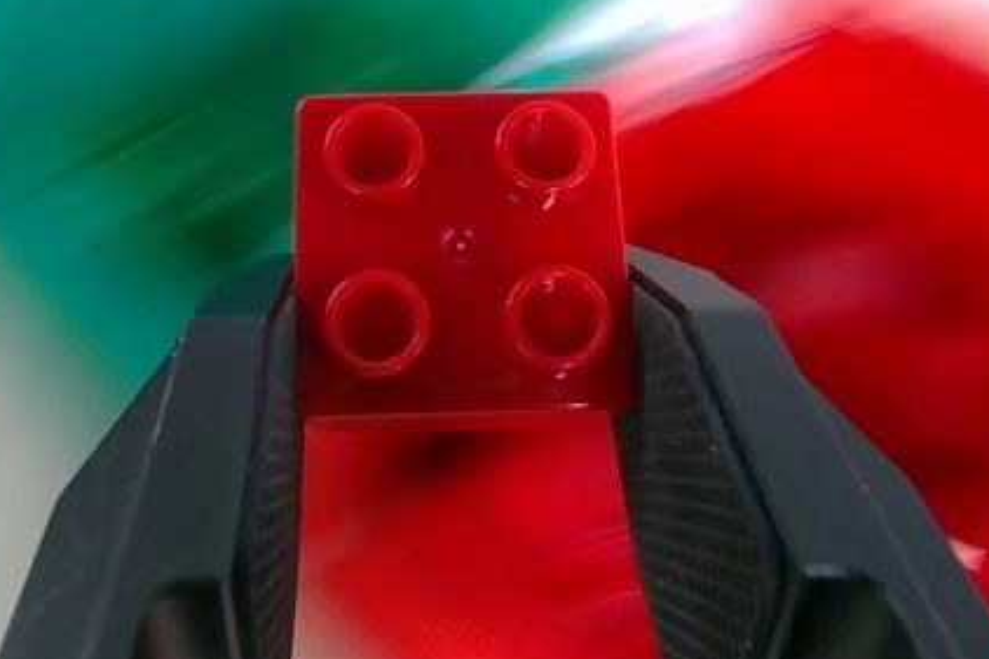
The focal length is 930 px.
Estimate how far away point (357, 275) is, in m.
0.085
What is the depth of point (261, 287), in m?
0.087
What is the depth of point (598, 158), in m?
0.090
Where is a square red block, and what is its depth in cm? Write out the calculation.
Location: (458, 216)
Edge pixels: (458, 95), (467, 424)
Size in pixels = √((467 - 458)² + (424 - 95)²) = 329 px
Actual size ≈ 3.1 cm
Distance = focal length × actual size / size in pixels = 930 × 3.1 / 329 = 8.8 cm
